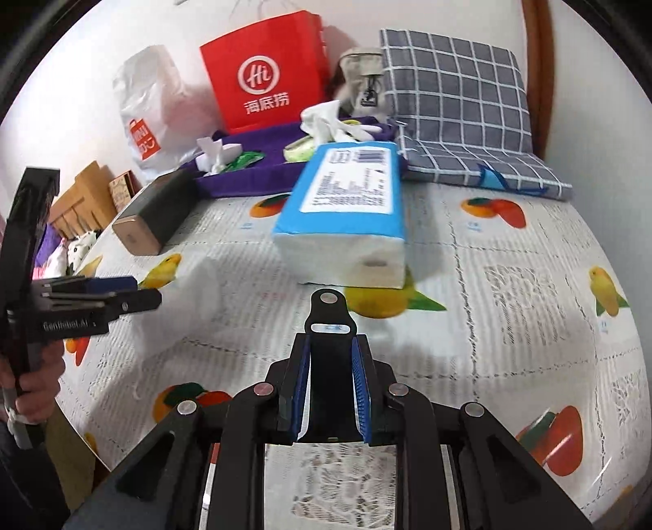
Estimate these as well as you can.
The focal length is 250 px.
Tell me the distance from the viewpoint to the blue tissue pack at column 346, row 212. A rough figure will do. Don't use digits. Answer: Seventeen centimetres
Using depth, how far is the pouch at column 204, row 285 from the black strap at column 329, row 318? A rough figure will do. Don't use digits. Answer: Fifteen centimetres
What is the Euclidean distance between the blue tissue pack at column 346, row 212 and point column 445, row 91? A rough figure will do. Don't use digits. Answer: Thirty-three centimetres
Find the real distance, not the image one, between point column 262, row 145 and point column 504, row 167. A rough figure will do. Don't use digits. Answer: Forty-three centimetres
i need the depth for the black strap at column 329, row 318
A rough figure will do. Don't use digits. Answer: Thirteen centimetres
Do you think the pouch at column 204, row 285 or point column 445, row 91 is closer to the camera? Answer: The pouch at column 204, row 285
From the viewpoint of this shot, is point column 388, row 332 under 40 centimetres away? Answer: Yes
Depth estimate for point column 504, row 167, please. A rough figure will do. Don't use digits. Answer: Twenty-five centimetres
